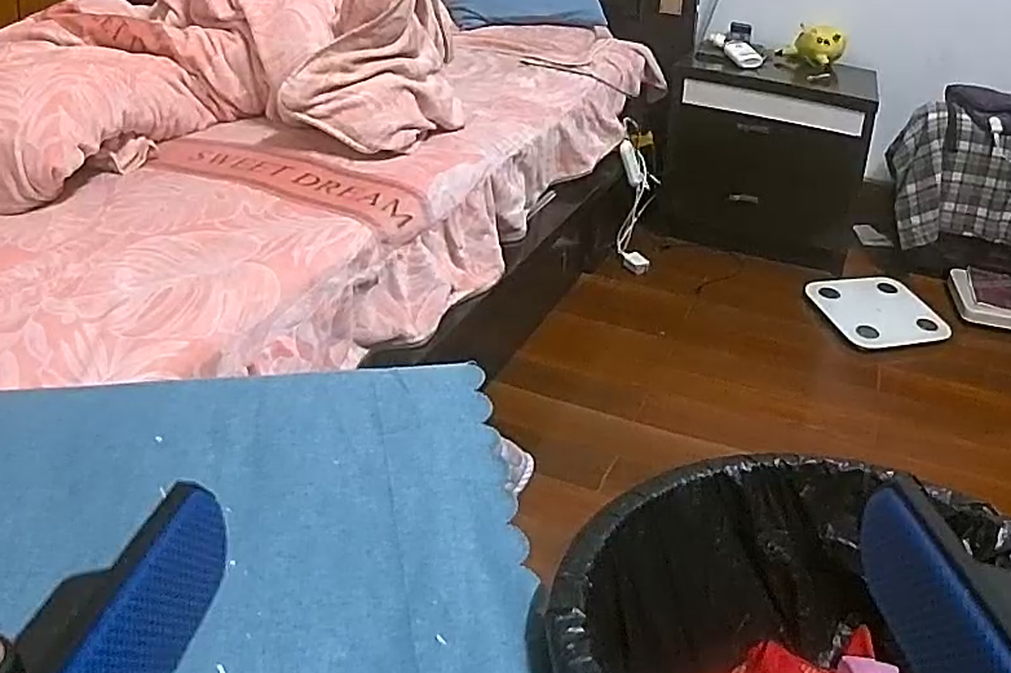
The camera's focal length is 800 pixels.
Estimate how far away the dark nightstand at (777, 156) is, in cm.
201.6
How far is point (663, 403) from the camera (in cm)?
146.8
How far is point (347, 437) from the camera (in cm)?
56.4
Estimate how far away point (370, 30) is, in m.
1.200
